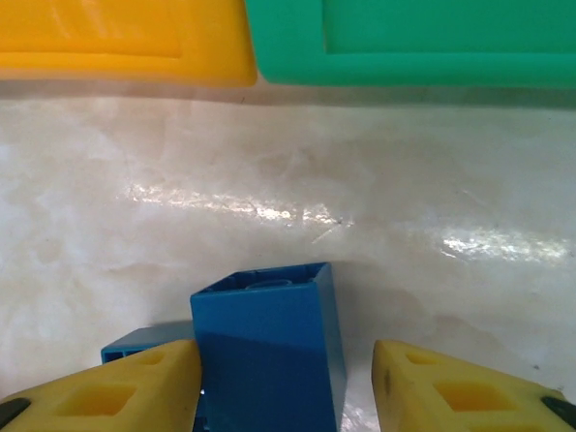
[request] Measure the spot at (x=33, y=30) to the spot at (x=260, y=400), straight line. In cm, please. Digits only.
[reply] 10.4
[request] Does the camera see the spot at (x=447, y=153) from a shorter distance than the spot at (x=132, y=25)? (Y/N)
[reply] N.
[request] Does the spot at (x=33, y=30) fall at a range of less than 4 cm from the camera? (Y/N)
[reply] N.
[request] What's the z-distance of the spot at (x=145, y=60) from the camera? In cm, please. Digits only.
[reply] 9.0
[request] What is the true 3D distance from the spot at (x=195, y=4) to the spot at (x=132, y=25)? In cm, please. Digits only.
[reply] 1.8
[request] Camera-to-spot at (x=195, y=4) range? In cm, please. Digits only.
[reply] 7.7
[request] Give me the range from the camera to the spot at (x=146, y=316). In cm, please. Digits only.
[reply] 13.1
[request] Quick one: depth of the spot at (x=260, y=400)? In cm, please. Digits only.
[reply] 8.6
